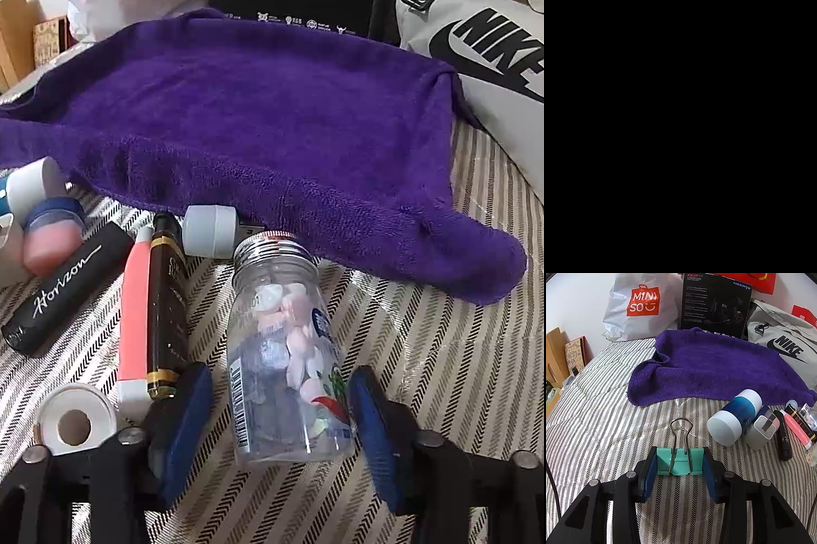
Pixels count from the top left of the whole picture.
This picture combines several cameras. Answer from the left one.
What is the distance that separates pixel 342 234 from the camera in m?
0.128

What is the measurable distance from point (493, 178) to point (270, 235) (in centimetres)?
17.0

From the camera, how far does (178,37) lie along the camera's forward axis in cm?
27.7

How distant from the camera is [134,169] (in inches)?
5.94

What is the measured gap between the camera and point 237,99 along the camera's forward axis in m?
0.223

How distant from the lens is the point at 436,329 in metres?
0.132

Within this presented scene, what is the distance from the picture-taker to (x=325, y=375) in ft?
0.295

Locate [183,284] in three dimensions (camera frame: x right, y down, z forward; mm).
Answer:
(-37, 5, 138)

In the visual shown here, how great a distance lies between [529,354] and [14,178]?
0.284m

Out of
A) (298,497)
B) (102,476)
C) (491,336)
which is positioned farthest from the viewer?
(491,336)

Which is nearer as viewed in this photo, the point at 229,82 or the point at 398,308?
the point at 398,308

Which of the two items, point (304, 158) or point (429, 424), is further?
point (304, 158)

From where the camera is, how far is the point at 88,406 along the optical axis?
3.44 inches

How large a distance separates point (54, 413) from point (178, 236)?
3.57 inches

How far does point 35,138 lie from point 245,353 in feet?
0.654

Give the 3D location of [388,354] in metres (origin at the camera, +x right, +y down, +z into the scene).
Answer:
(0.047, 0.033, 0.127)

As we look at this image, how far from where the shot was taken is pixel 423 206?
4.58 inches
